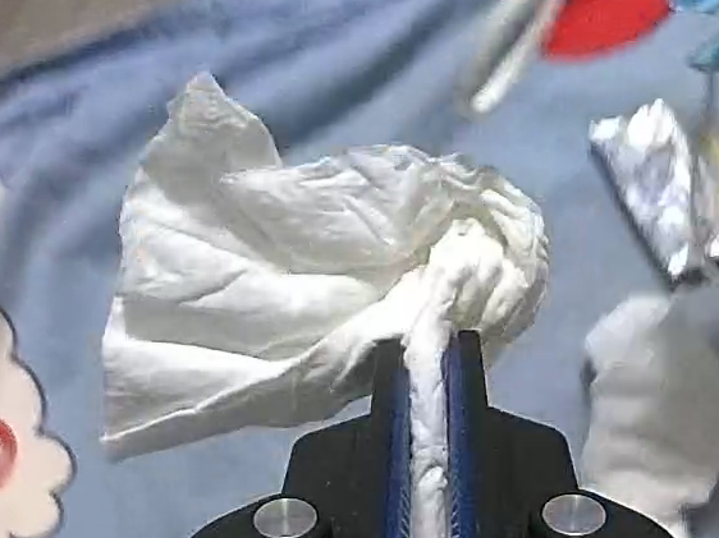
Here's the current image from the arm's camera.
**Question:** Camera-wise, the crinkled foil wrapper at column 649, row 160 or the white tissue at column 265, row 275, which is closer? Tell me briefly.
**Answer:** Going with the white tissue.

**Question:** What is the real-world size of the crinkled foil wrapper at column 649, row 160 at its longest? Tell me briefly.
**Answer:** Looks like 6.1 centimetres.

